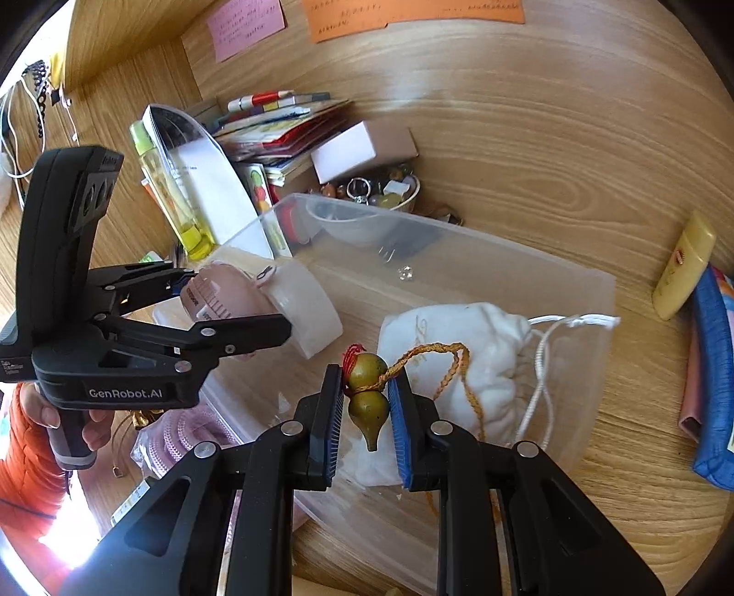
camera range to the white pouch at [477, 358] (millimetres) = 108
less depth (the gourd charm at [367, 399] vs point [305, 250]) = gourd charm at [367, 399]
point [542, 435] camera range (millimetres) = 133
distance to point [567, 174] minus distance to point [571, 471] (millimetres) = 66
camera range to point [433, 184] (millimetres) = 269
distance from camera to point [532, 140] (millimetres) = 179
